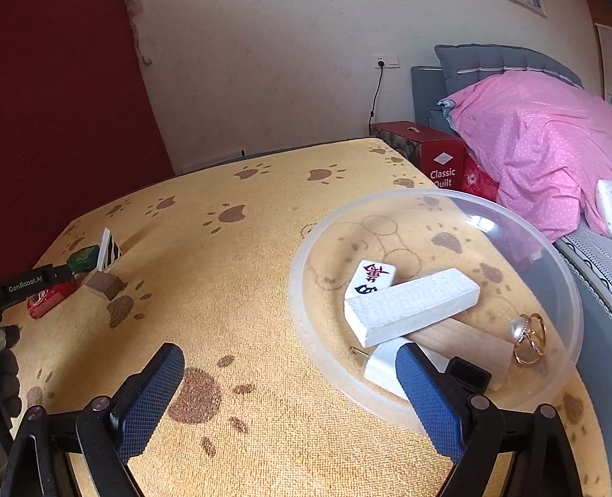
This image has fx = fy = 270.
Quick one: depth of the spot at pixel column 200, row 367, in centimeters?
About 17 cm

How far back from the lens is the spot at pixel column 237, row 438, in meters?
About 0.13 m

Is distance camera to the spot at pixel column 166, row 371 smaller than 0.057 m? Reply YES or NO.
NO

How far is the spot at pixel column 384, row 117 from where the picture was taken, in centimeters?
About 149 cm

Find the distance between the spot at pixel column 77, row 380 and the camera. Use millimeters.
About 162 mm

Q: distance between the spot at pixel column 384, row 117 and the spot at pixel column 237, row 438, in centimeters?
About 172 cm

